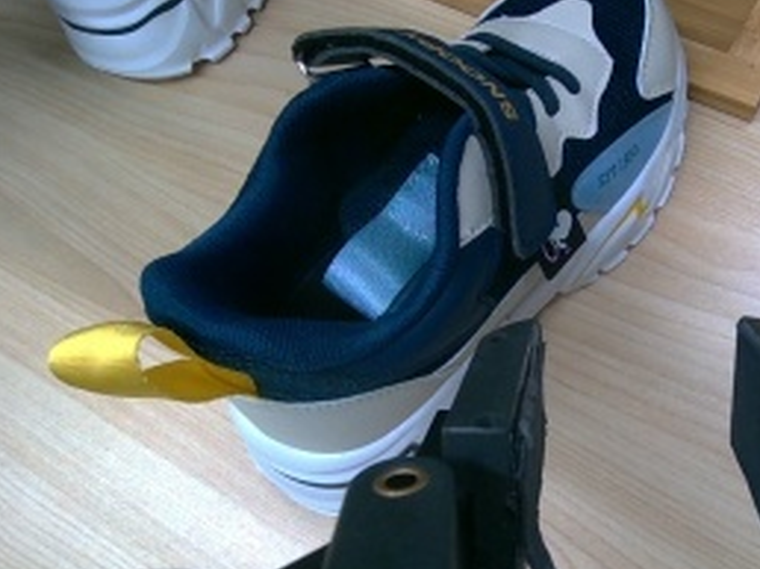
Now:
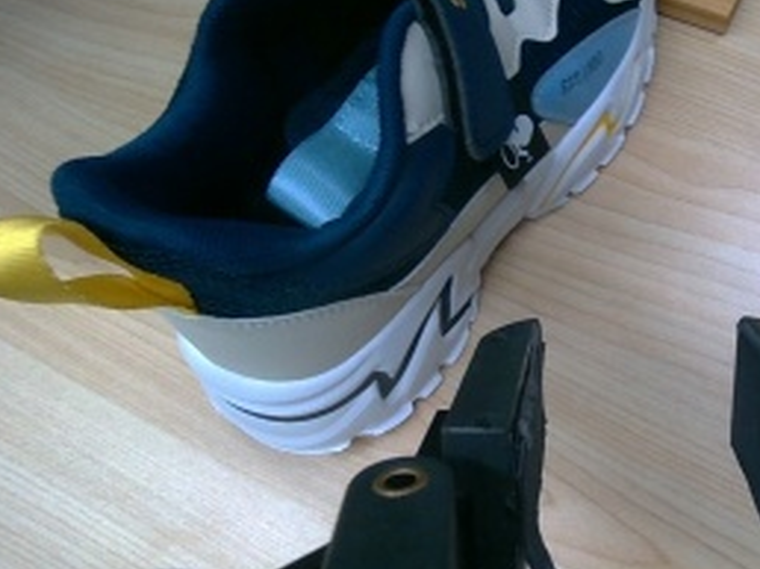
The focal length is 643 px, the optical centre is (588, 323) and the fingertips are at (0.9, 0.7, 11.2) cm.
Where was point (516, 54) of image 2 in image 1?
[559, 152]
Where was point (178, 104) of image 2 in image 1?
[246, 197]
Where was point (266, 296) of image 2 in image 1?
[323, 385]
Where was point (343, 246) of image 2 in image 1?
[396, 339]
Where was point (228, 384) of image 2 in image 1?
[276, 454]
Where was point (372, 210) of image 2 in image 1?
[424, 306]
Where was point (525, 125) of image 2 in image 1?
[565, 219]
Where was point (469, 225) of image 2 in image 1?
[508, 309]
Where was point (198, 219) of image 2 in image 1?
[269, 319]
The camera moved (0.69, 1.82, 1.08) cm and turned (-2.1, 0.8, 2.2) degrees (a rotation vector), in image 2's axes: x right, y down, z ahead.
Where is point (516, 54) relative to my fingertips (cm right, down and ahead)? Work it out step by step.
In image 1: (559, 152)
Lens distortion: small
With the camera's turn undone = (559, 152) rotated by (2.1, -0.8, -2.2) degrees = (543, 128)
Shift in y = 128 - 54 = 74 px
Pixels from centre = 128 - 323 = -195 px
Depth = (focal length * move down - pixels from centre * move ahead) / shift = (643 * 1.82 - (-195) * 1.08) / 74 = (1170.26 - (-210.6)) / 74 = 1380.86 / 74 = 18.7 cm
Right of the camera = (x - centre x) * depth / focal length = (516 - 588) * 18.7 / 643 = -2.1 cm
Down from the camera = (y - centre y) * depth / focal length = (54 - 323) * 18.7 / 643 = -7.8 cm
Offset = (right, down, depth) - fingertips = (-2.1, -7.8, 18.7) - (0.9, 0.7, 11.2) = (-3.0, -8.5, 7.5) cm
If I closed now, would that point be between the fingertips? no
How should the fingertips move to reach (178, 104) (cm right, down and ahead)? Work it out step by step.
In image 1: (246, 197)
Lens distortion: small
With the camera's turn undone = (246, 197) rotated by (2.1, -0.8, -2.2) degrees = (227, 185)
Shift in y = 185 - 104 = 81 px
Pixels from centre = 185 - 323 = -138 px
Depth = (focal length * move down - pixels from centre * move ahead) / shift = (643 * 1.82 - (-138) * 1.08) / 81 = (1170.26 - (-149.04)) / 81 = 1319.3 / 81 = 16.3 cm
Right of the camera = (x - centre x) * depth / focal length = (178 - 588) * 16.3 / 643 = -10.4 cm
Down from the camera = (y - centre y) * depth / focal length = (104 - 323) * 16.3 / 643 = -5.6 cm
Offset = (right, down, depth) - fingertips = (-10.4, -5.6, 16.3) - (0.9, 0.7, 11.2) = (-11.3, -6.3, 5.1) cm
If I closed now, would that point be between the fingertips? no
